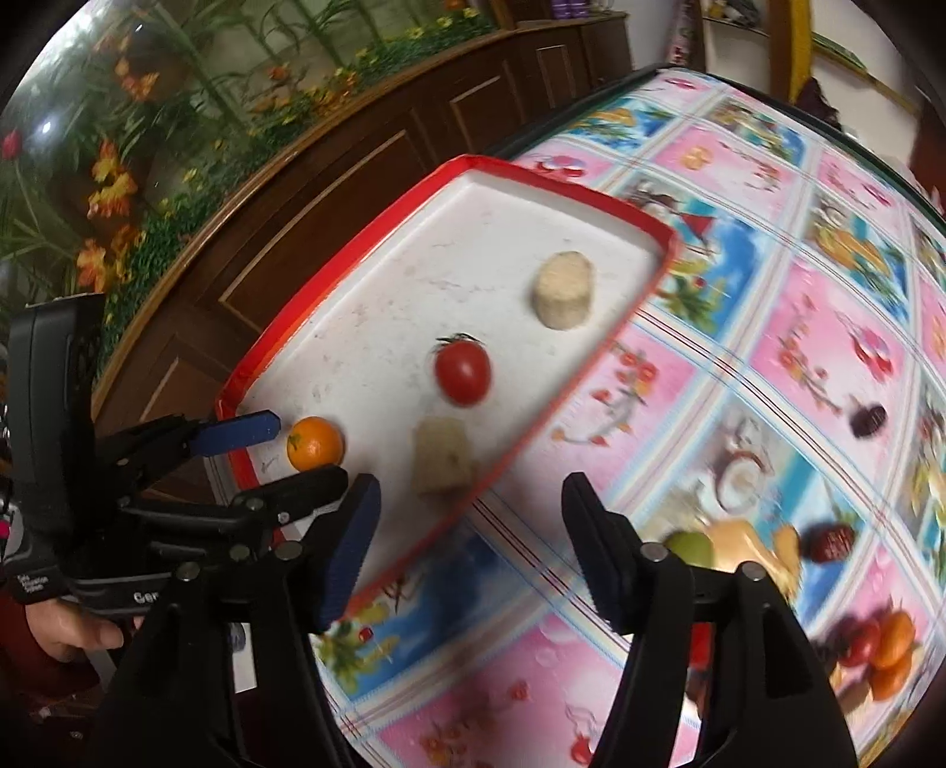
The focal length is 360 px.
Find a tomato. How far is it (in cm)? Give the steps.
Pixel: (461, 364)
Endpoints: (453, 336), (472, 405)
Apparent size = √((472 - 453)² + (405 - 336)²) = 72 px
Actual size ≈ 3.8 cm
Depth = focal length · actual size / apparent size = 360 · 3.8 / 72 = 19.0 cm
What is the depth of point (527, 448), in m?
0.182
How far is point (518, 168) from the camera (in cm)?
23.7
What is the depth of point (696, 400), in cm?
16.3
